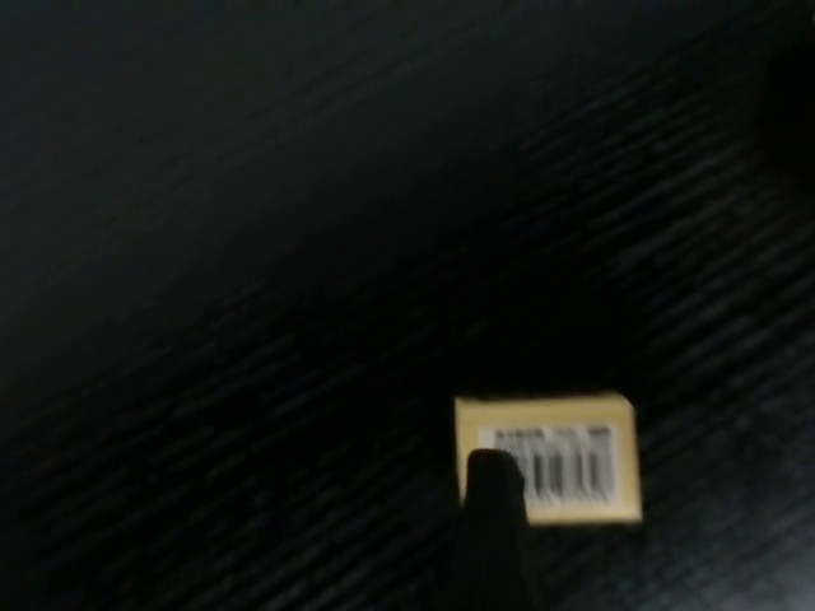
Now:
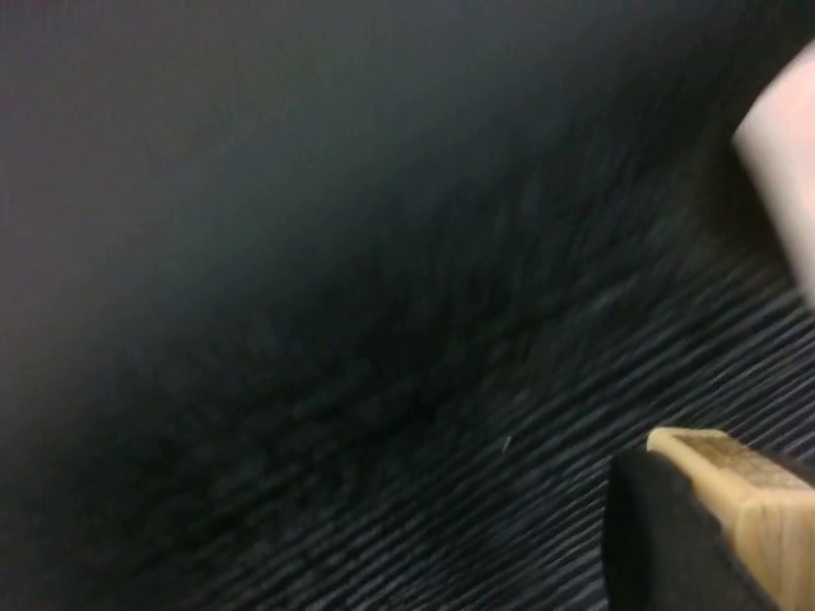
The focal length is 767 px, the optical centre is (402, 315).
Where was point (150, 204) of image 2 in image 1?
out of view
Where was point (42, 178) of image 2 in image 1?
out of view
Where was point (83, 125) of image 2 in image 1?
out of view
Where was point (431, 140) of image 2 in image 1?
out of view
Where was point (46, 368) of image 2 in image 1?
out of view
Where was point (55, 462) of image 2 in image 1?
out of view
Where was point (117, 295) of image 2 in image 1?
out of view
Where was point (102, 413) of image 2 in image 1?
out of view
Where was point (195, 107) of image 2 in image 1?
out of view
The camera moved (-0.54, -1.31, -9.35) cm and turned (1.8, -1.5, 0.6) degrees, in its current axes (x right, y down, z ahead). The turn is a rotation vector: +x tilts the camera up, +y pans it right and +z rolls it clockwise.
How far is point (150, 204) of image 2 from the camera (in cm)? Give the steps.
Match in image 1: out of view, so can't triangulate
Depth by eye ≈ 25.5 cm
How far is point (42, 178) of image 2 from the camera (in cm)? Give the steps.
Match in image 1: out of view, so can't triangulate
Depth by eye ≈ 25.6 cm
